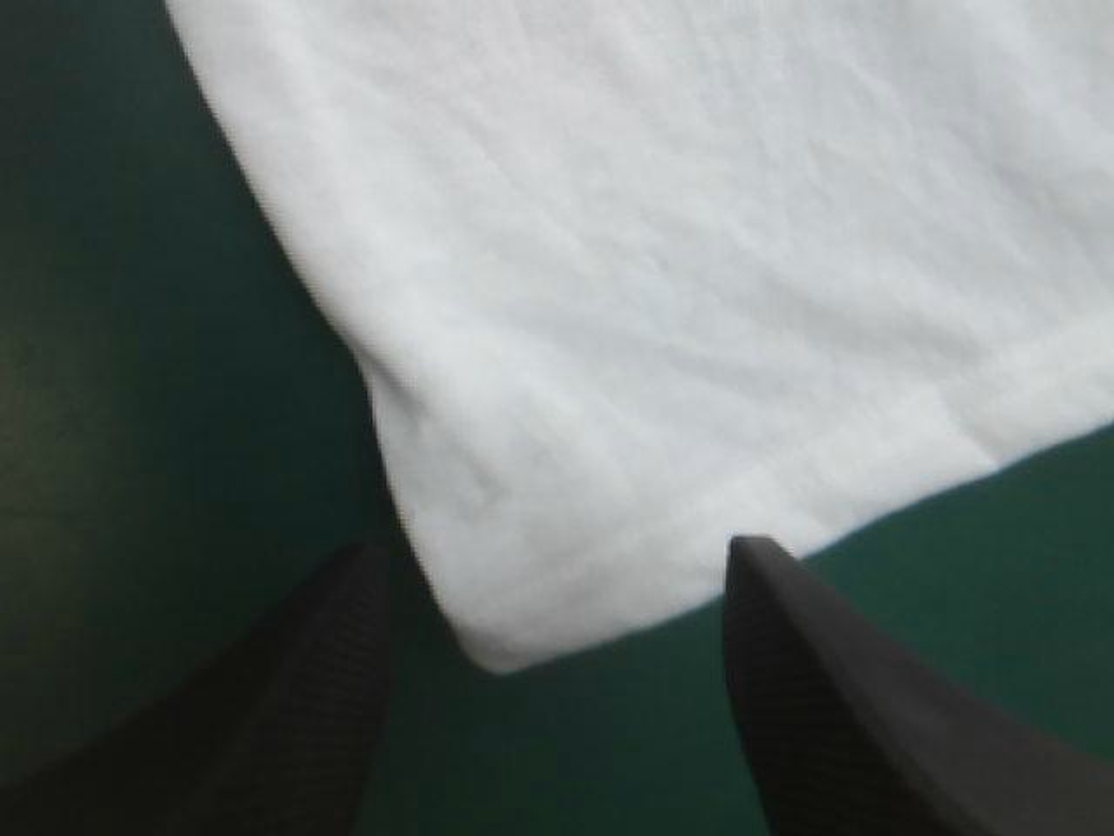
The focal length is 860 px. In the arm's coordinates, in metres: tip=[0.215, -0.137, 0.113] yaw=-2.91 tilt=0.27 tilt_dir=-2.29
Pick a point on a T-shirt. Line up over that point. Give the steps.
T-shirt: pixel (674, 274)
Going straight down, the gripper lands at: (517, 516)
Offset right in the image ~ 0.029 m
Offset up in the image ~ 0.041 m
Image right, in the arm's axes = (cos(yaw), sin(yaw)) = (cos(-2.91), sin(-2.91)) = (-0.973, -0.230)
Image up, in the arm's axes = (-sin(yaw), cos(yaw)) = (0.230, -0.973)
Move = offset right * image right + offset up * image up = 0.029 * (-0.973, -0.230) + 0.041 * (0.230, -0.973) = (-0.019, -0.047) m
Target = tip + move = (0.215, -0.137) + (-0.019, -0.047) = (0.196, -0.184) m
Distance to move = sqrt((-0.019)**2 + (-0.047)**2) = 0.051 m
Lined up to begin with (within 0.02 m)? 0.051 >= 0.02, so no
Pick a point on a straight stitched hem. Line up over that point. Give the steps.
Straight stitched hem: pixel (1041, 392)
Going straight down, the gripper lands at: (517, 516)
Offset right in the image ~ 0.105 m
Offset up in the image ~ 0.014 m
Image right, in the arm's axes = (cos(yaw), sin(yaw)) = (cos(-2.91), sin(-2.91)) = (-0.973, -0.230)
Image up, in the arm's axes = (-sin(yaw), cos(yaw)) = (0.230, -0.973)
Move = offset right * image right + offset up * image up = 0.105 * (-0.973, -0.230) + 0.014 * (0.230, -0.973) = (-0.099, -0.038) m
Target = tip + move = (0.215, -0.137) + (-0.099, -0.038) = (0.116, -0.175) m
Distance to move = sqrt((-0.099)**2 + (-0.038)**2) = 0.106 m
Lined up to begin with (within 0.02 m)? 0.106 >= 0.02, so no
